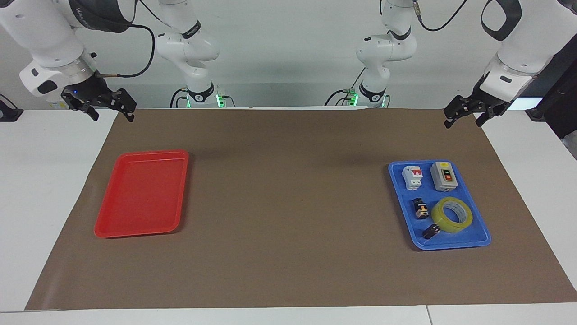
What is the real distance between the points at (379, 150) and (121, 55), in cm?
160.6
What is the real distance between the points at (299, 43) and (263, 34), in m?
0.22
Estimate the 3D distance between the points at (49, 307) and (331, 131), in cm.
107.6
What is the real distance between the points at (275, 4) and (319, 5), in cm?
23.7
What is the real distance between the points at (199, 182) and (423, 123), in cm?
96.3
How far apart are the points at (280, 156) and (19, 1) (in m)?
0.80
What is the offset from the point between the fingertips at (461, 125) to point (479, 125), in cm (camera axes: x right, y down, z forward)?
4.5, 0.1, -0.4
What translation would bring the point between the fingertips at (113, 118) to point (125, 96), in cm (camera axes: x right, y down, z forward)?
7.4, -4.0, -7.2
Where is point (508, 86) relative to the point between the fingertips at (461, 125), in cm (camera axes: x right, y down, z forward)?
-3.0, -5.1, -19.8
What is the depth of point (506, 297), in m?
0.81
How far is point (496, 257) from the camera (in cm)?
87.7
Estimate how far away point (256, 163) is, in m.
1.07
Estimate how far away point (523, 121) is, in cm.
124.3
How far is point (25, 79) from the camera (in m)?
0.53
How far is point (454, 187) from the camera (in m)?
0.98
